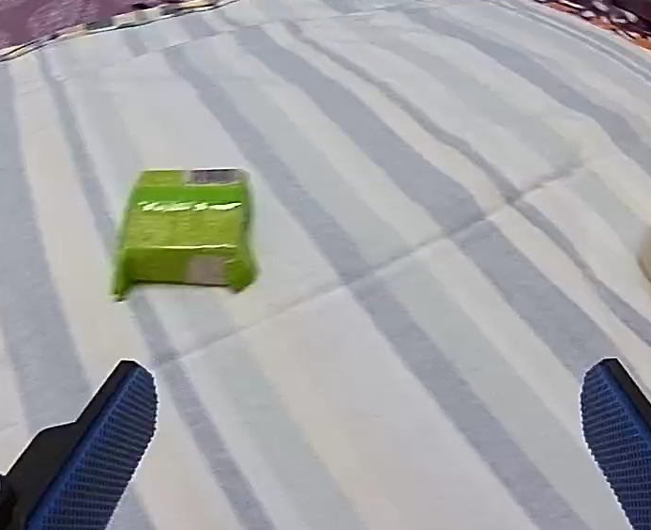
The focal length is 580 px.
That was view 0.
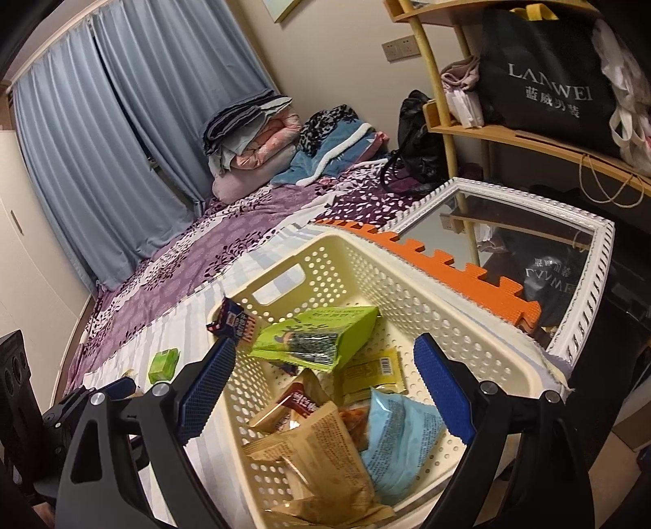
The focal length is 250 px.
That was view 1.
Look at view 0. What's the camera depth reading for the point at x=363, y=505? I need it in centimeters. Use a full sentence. As far as I can tell, the point at x=363, y=505 is 21.5 cm from the camera.
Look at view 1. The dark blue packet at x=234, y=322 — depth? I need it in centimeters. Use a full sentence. The dark blue packet at x=234, y=322 appears at a camera distance of 26.5 cm.
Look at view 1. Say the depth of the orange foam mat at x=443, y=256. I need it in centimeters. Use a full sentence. The depth of the orange foam mat at x=443, y=256 is 35.1 cm.
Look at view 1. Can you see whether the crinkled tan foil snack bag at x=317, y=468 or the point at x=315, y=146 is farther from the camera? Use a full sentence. Out of the crinkled tan foil snack bag at x=317, y=468 and the point at x=315, y=146, the one further from the camera is the point at x=315, y=146.
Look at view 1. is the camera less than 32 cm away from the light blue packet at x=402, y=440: Yes.
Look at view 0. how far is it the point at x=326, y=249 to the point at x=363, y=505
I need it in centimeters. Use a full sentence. The estimated distance from the point at x=363, y=505 to the point at x=326, y=249 is 13.2 cm.
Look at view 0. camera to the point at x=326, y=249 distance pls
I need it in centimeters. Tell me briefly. The point at x=326, y=249 is at a depth of 29.6 cm.
